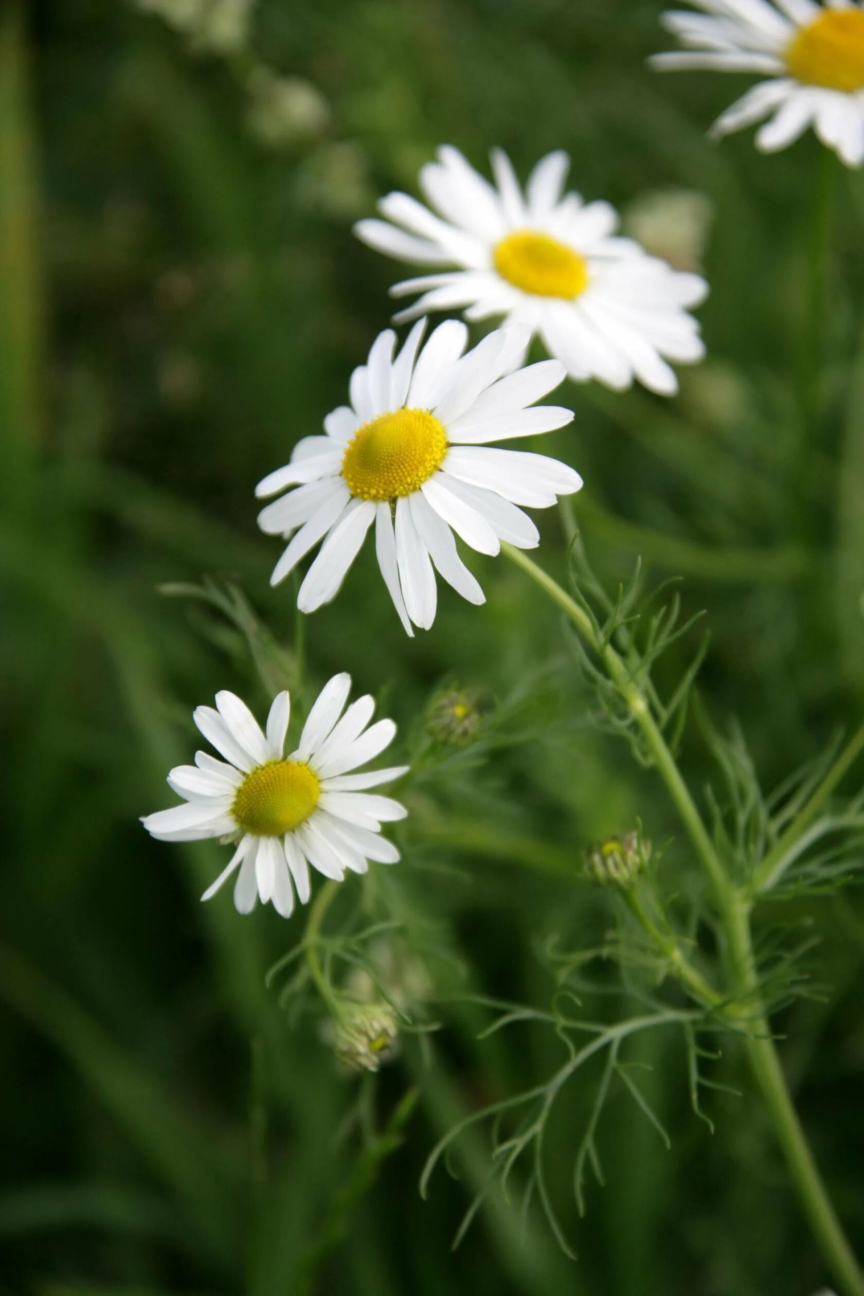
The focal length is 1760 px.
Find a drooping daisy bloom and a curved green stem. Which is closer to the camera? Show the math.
Drooping daisy bloom: at (542, 270), depth: about 25.7 cm
Curved green stem: at (642, 719), depth: about 20.2 cm
Compare the depths: 20.2 < 25.7
Closer to the camera: curved green stem
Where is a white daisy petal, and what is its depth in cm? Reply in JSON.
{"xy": [513, 473], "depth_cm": 20.0}
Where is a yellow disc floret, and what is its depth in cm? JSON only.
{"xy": [394, 454], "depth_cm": 20.2}
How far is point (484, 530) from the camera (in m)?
0.20
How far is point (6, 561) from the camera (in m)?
0.37
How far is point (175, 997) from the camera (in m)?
0.35
